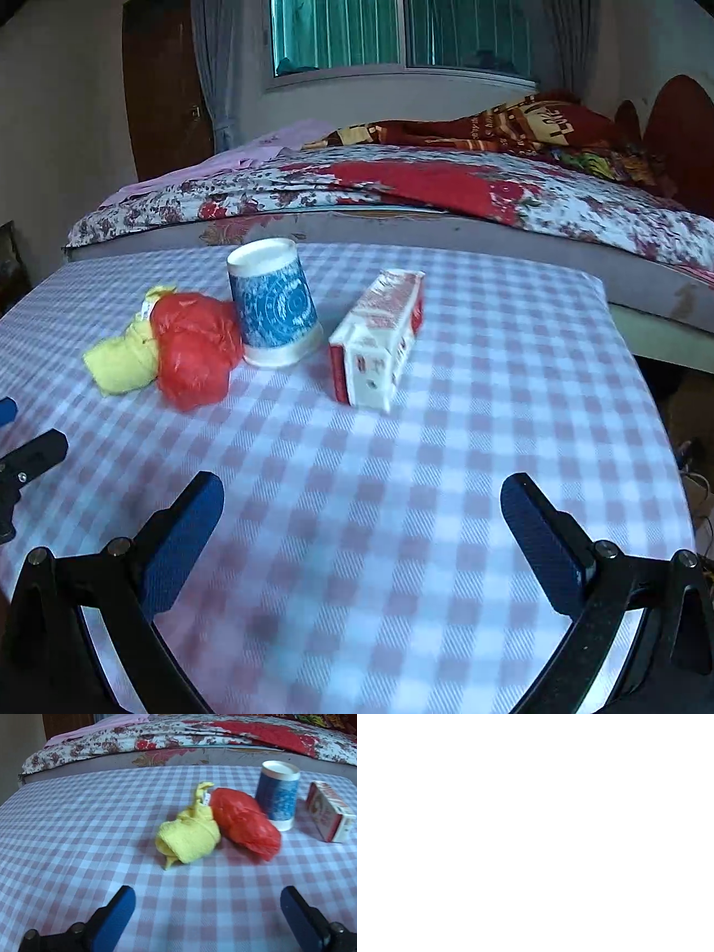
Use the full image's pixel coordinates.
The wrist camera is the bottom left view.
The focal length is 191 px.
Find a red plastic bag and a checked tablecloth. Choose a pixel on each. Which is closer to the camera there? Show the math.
Red plastic bag: pixel (244, 822), depth ≈ 19.7 cm
Checked tablecloth: pixel (212, 950), depth ≈ 14.0 cm
Compare the depths: 14.0 < 19.7
Answer: checked tablecloth
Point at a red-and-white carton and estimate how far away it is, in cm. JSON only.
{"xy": [330, 811], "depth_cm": 22.4}
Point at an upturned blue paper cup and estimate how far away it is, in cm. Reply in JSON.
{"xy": [279, 794], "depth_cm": 22.8}
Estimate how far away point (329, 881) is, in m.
0.186
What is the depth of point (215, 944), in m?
0.144
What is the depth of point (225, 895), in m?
0.184
